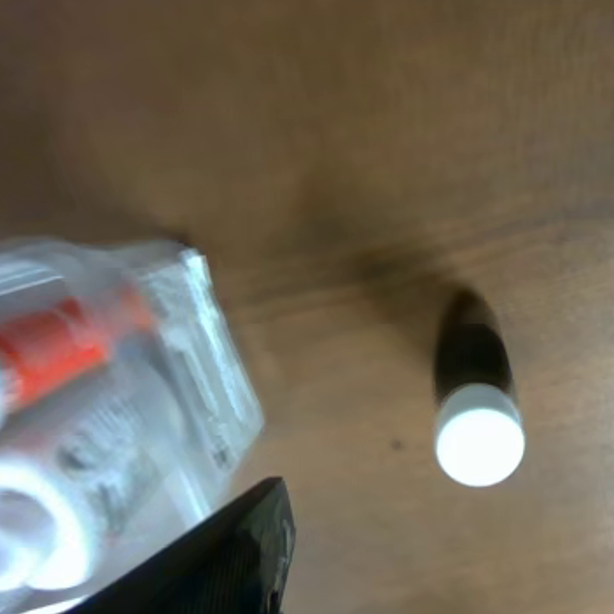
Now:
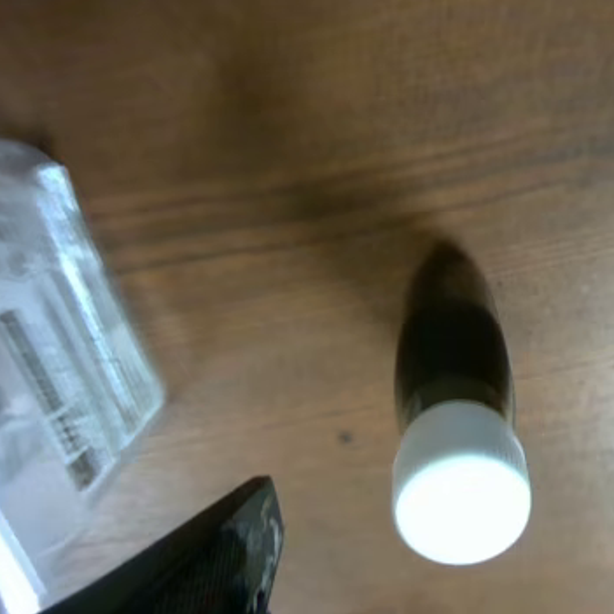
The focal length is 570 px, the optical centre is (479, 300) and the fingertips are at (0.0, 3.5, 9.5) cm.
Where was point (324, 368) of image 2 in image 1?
[379, 389]
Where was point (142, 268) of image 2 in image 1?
[248, 322]
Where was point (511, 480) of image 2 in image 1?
[515, 429]
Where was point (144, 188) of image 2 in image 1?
[251, 264]
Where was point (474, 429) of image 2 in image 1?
[486, 397]
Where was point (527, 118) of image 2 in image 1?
[516, 196]
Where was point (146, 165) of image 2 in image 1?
[252, 248]
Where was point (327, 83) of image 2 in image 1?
[376, 183]
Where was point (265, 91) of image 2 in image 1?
[333, 192]
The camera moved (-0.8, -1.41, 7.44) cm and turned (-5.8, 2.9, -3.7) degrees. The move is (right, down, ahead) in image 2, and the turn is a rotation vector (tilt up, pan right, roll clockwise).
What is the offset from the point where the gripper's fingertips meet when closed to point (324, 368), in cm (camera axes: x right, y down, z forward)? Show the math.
In image 1: (379, 389)
Lens distortion: small
Corrected for the turn = (379, 389) rotated by (5.8, -2.9, 3.7) degrees = (346, 324)
Disparity in y = 324 - 368 = -44 px
Pixels from centre = 324 - 300 = 24 px
Depth = (focal length * move down - pixels from centre * move ahead) / disparity = (570 * (-1.41) - 24 * 7.44) / (-44) = (-803.7 - 178.56) / (-44) = -982.26 / (-44) = 22.3 cm
Right of the camera = (x - centre x) * depth / focal length = (324 - 479) * 22.3 / 570 = -6.1 cm
Down from the camera = (y - centre y) * depth / focal length = (368 - 300) * 22.3 / 570 = 2.7 cm
From the fingertips = (right, down, depth) - fingertips = (-6.1, 2.7, 22.3) - (0.0, 3.5, 9.5) = (-6.1, -0.8, 12.8) cm
Between the fingers? no
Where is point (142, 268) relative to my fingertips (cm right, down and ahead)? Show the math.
In image 1: (248, 322)
Lens distortion: small
Corrected for the turn = (248, 322) rotated by (5.8, -2.9, 3.7) degrees = (214, 248)
Disparity in x = 214 - 142 = 72 px
Pixels from centre = 214 - 479 = -265 px
Depth = (focal length * move right - pixels from centre * move ahead) / disparity = (570 * (-0.8) - (-265) * 7.44) / 72 = (-456 - (-1971.6)) / 72 = 1515.6 / 72 = 21.0 cm
Right of the camera = (x - centre x) * depth / focal length = (142 - 479) * 21.0 / 570 = -12.4 cm
Down from the camera = (y - centre y) * depth / focal length = (268 - 300) * 21.0 / 570 = -1.2 cm
From the fingertips = (right, down, depth) - fingertips = (-12.4, -1.2, 21.0) - (0.0, 3.5, 9.5) = (-12.4, -4.7, 11.5) cm
Between the fingers? no
